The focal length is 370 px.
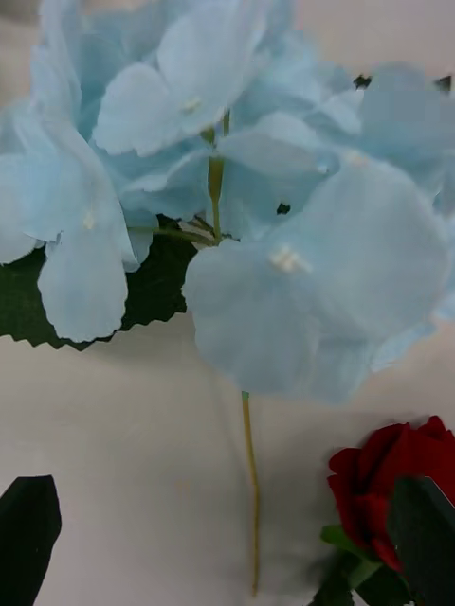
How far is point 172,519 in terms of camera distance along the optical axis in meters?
0.201

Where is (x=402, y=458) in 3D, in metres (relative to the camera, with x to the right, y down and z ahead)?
(0.079, 0.070, 0.165)

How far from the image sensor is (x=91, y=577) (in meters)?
0.205

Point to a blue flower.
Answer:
[227,180]

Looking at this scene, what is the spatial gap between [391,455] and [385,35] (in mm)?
188

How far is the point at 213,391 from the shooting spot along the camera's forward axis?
0.616 feet

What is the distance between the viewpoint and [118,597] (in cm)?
20.9

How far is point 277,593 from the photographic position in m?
0.218

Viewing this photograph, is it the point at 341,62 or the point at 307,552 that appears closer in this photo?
the point at 341,62

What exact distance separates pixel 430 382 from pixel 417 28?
169mm

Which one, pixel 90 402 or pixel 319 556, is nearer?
pixel 90 402

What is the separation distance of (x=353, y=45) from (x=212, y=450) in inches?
7.98

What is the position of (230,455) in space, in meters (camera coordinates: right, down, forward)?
(0.003, 0.081, 0.196)

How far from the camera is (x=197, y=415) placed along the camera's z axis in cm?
19.0

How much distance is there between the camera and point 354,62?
0.162m

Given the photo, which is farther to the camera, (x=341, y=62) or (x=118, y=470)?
(x=118, y=470)

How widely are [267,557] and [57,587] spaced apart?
0.119m

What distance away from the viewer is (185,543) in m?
0.205
